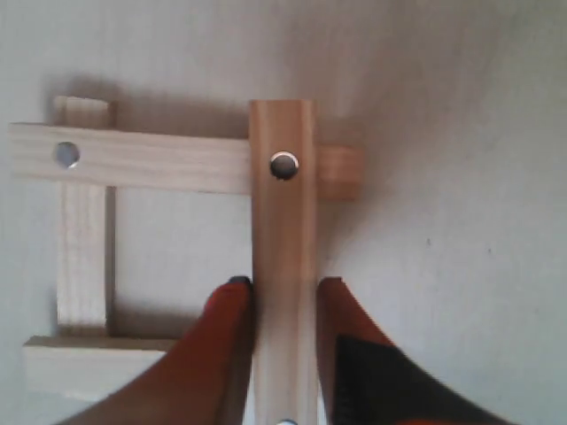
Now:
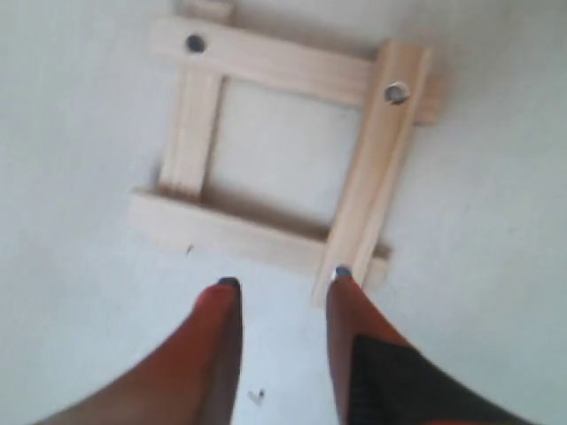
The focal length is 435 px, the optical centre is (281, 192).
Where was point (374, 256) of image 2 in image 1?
hidden
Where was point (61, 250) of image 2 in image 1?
out of view
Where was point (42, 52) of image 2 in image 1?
out of view
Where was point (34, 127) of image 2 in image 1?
out of view
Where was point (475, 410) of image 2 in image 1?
on the gripper
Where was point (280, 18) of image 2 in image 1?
[138, 107]
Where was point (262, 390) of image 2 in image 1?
out of view
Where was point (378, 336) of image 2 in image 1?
on the gripper
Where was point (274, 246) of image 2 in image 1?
hidden
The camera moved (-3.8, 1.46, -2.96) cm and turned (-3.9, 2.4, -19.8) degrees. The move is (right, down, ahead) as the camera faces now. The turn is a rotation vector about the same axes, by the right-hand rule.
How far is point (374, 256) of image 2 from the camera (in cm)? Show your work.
Same point in image 1: hidden, so can't triangulate
Depth by eye ≈ 18.3 cm
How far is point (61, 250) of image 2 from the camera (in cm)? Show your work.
Same point in image 1: out of view, so can't triangulate
Depth by eye ≈ 21.1 cm
